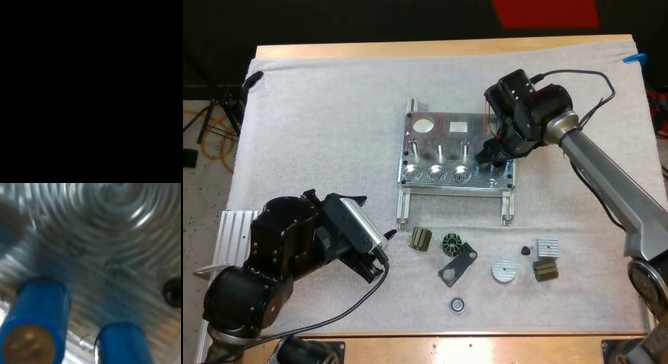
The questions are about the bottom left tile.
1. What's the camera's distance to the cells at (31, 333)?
Approximately 125 mm.
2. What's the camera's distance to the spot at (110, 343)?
Approximately 153 mm.
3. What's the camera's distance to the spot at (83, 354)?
Approximately 169 mm.
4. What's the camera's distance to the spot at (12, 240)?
Approximately 161 mm.
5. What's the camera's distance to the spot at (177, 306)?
Approximately 167 mm.
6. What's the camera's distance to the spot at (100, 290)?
Approximately 165 mm.
